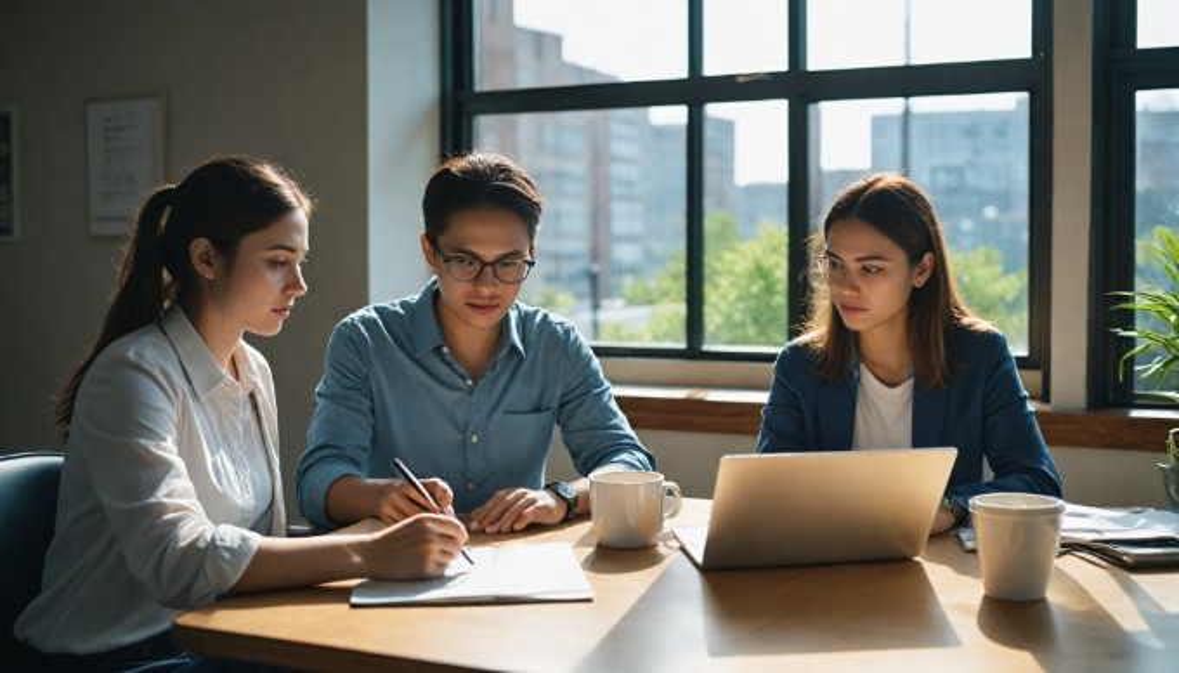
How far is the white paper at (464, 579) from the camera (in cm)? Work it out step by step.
Opposite edges: (354, 587), (589, 581)
Real size ≈ 27.8 cm
Size in the image = √((589 − 354)² + (587 − 581)²) = 235 px
Focal length ≈ 1180 px
Depth = focal length × real size ÷ size in the image = 1180 × 27.8 ÷ 235 = 139.6 cm
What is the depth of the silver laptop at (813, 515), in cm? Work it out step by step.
Opposite edges: (672, 528), (935, 519)
Real size ≈ 32.8 cm
Size in the image = √((935 − 672)² + (528 − 519)²) = 263 px
Depth = focal length × real size ÷ size in the image = 1180 × 32.8 ÷ 263 = 147.2 cm
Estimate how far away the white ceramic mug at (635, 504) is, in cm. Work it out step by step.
Opposite edges: (590, 508), (681, 508)
Real size ≈ 12.4 cm
Size in the image = 681 − 590 = 91 px
Depth = focal length × real size ÷ size in the image = 1180 × 12.4 ÷ 91 = 160.8 cm
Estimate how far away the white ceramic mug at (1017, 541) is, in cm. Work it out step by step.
Opposite edges: (1017, 493), (1017, 602)
Real size ≈ 12.5 cm
Size in the image = 602 − 493 = 109 px
Depth = focal length × real size ÷ size in the image = 1180 × 12.5 ÷ 109 = 135.3 cm
